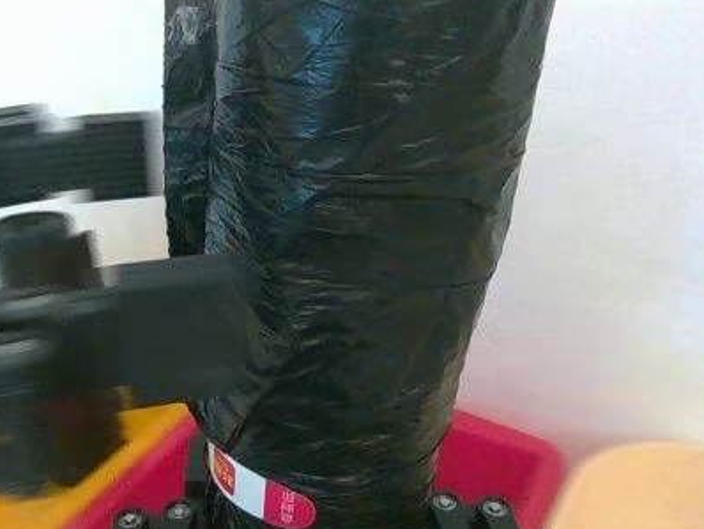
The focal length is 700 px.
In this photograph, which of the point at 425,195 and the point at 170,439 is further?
the point at 170,439

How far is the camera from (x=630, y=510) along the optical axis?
336 millimetres

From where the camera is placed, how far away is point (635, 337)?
0.336 meters

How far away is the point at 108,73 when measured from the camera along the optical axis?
16.75 inches

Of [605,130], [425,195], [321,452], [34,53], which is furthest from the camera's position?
[34,53]

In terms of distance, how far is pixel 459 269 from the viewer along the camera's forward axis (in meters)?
0.107

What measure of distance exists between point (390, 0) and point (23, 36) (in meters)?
0.435

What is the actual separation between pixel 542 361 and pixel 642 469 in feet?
0.223

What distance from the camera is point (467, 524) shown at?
0.143 m

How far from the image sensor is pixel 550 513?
12.70 inches

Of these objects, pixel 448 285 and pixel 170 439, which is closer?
pixel 448 285

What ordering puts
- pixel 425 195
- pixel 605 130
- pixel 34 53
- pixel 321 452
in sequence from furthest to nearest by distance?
pixel 34 53 > pixel 605 130 > pixel 321 452 > pixel 425 195

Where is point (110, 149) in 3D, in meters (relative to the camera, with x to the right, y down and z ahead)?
(-0.046, -0.022, 0.130)

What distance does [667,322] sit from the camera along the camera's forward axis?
1.067ft

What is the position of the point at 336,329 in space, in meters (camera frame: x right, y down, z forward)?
(-0.002, 0.010, 0.107)

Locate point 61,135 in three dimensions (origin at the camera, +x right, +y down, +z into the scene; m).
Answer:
(-0.054, -0.024, 0.125)

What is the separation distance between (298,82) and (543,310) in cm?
28.8

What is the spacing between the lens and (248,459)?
12.2 cm

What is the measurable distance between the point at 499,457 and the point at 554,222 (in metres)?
0.121

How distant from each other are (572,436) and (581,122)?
16.5 cm

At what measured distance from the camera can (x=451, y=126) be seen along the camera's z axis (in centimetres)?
9.5

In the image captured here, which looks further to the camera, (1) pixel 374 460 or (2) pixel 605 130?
(2) pixel 605 130
